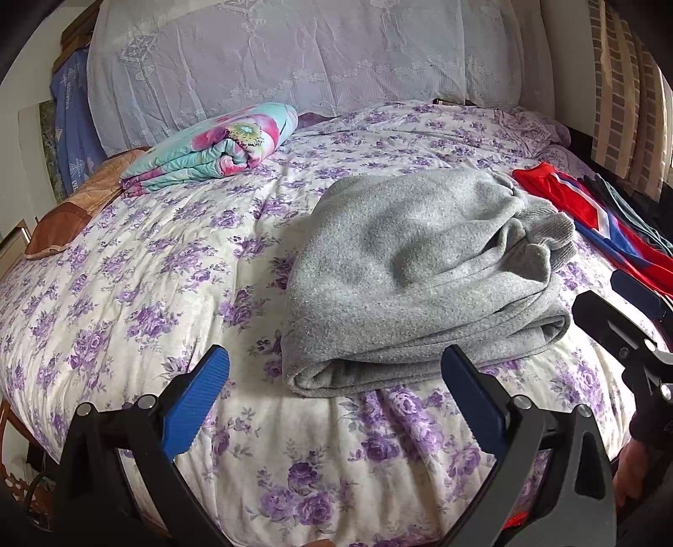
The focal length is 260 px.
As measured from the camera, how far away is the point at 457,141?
59.6 cm

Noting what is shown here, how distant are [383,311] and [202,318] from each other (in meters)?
0.157

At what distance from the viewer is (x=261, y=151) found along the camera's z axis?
1.624ft

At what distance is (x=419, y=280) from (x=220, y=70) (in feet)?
3.145

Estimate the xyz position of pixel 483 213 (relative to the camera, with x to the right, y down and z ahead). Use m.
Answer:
(0.126, -0.053, 0.189)

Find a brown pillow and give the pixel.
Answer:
[67, 219]

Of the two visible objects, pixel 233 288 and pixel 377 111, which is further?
pixel 377 111

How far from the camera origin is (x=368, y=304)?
5.69 inches

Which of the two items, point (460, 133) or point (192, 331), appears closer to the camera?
point (192, 331)

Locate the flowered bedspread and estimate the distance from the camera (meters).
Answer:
(147,269), 0.261 meters

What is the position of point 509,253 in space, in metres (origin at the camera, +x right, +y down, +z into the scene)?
(0.131, -0.017, 0.162)

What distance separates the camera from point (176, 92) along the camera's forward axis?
0.637 metres

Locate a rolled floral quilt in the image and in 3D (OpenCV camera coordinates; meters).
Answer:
(215,150), at (-0.257, -0.272, 0.468)

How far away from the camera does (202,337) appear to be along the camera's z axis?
188 millimetres

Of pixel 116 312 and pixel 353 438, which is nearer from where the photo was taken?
pixel 353 438

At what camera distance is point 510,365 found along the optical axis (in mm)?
147

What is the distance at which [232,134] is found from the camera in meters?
0.449

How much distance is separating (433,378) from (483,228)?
112mm

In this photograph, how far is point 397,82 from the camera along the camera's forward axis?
64.3 centimetres

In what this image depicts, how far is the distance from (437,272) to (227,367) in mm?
139
